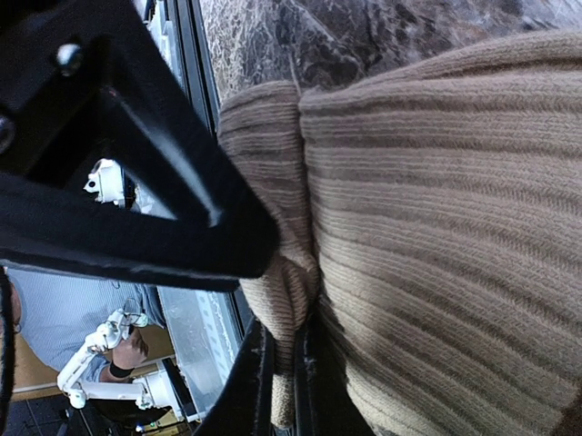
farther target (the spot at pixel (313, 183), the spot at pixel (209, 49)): the spot at pixel (209, 49)
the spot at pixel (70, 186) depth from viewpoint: 7 cm
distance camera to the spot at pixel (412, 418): 7 cm
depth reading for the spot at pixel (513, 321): 5 cm
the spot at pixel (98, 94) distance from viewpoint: 7 cm
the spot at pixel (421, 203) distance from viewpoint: 6 cm
